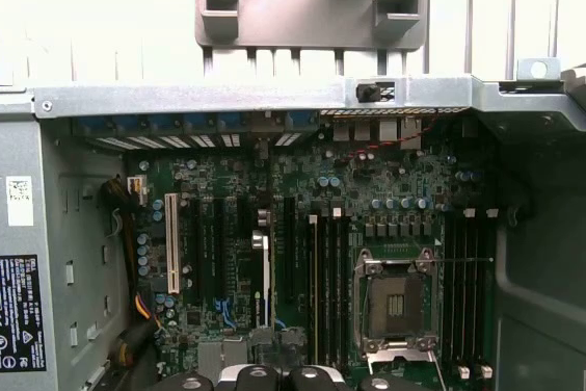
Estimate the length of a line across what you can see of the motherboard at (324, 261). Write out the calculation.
Physical span ≈ 31.7 cm
Edge pixels: (137, 263), (492, 260)
Span in pixels = sqrt((492 - 137)^2 + (263 - 260)^2) = 355 px
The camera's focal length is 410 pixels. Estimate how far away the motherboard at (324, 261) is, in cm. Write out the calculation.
Distance = focal length * physical span / span in pixels = 410 * 31.7 / 355 = 36.6 cm
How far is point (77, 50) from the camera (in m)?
0.365
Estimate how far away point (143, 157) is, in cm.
35.6
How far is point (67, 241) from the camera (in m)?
0.240
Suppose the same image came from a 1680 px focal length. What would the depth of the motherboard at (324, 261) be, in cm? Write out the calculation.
Distance = focal length * physical span / span in pixels = 1680 * 31.7 / 355 = 150.0 cm
